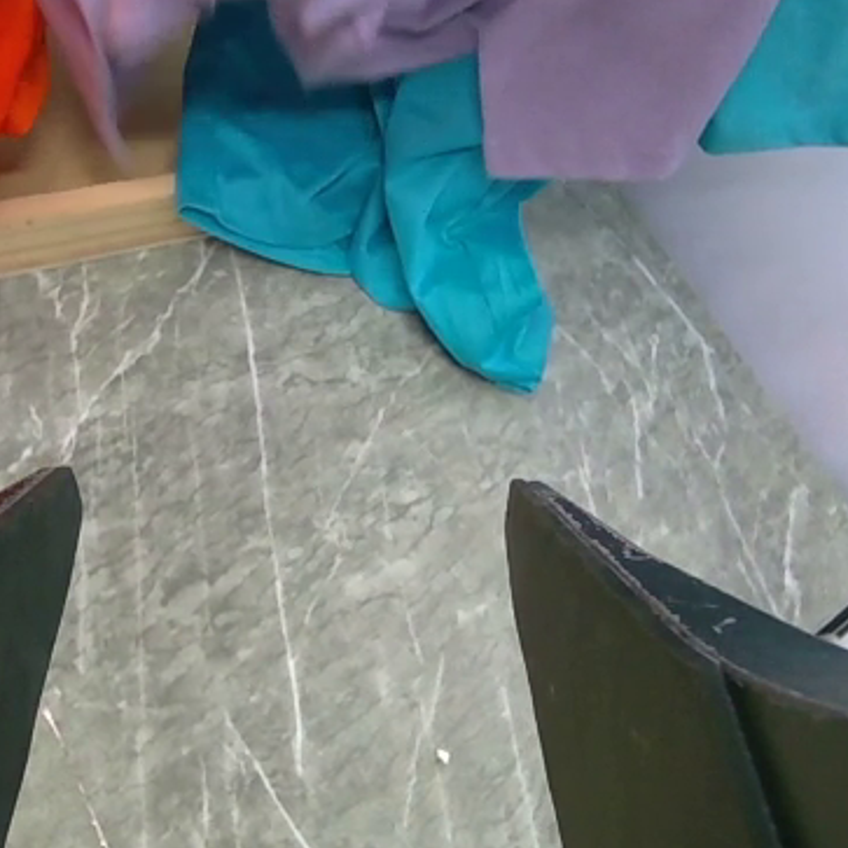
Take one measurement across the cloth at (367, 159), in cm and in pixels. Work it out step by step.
True span ≈ 24.3 cm
Edge pixels: (188, 66), (524, 241)
Apparent span = √((524 − 188)² + (241 − 66)²) = 379 px
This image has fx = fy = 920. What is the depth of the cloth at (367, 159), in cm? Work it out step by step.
Depth = focal length × true span ÷ apparent span = 920 × 24.3 ÷ 379 = 59.0 cm
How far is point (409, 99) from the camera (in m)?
0.540
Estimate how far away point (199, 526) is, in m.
0.497
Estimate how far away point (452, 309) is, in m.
0.585
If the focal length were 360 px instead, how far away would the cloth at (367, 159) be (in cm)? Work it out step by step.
Depth = focal length × true span ÷ apparent span = 360 × 24.3 ÷ 379 = 23.1 cm
